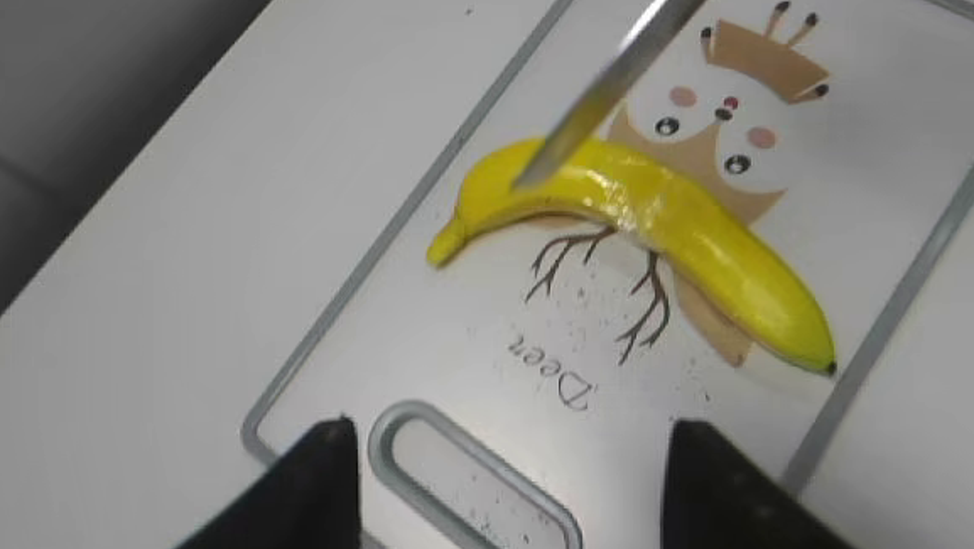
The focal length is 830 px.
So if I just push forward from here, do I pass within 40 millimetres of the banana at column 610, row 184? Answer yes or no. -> no
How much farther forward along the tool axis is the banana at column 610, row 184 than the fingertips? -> 25.3 centimetres
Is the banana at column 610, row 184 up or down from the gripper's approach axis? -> down
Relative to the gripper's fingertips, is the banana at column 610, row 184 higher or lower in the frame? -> higher
